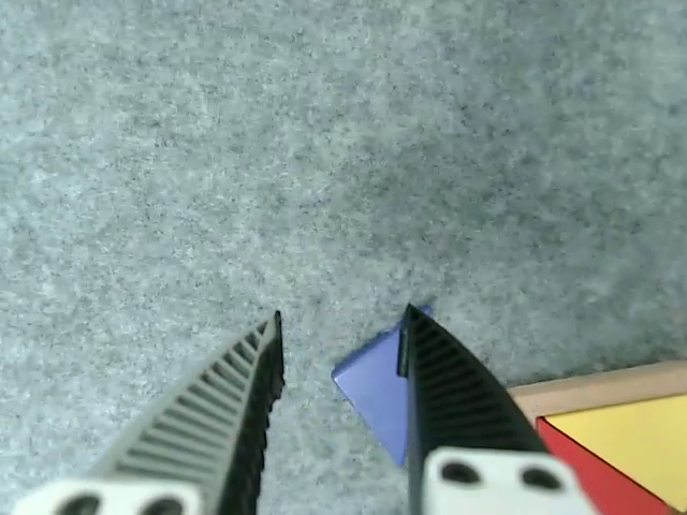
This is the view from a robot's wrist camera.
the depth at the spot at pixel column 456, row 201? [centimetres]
Around 18.7 cm.
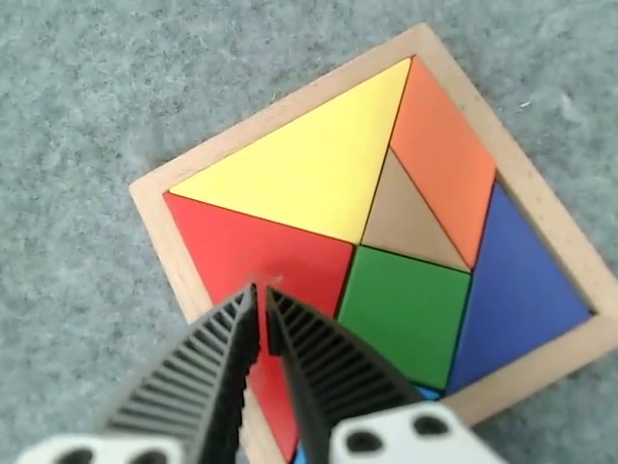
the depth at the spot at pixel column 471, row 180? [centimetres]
Around 14.3 cm.
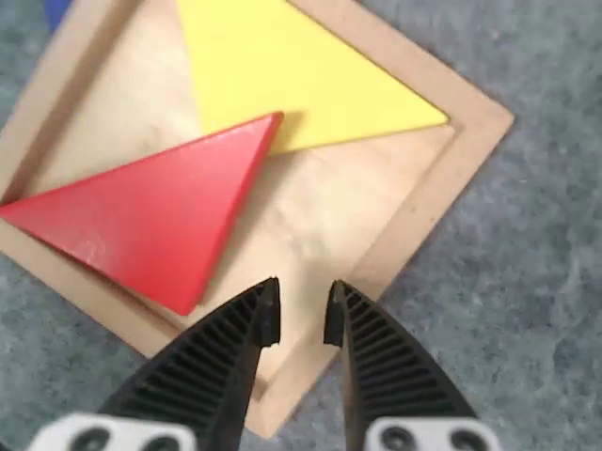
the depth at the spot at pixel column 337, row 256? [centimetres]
Around 13.5 cm.
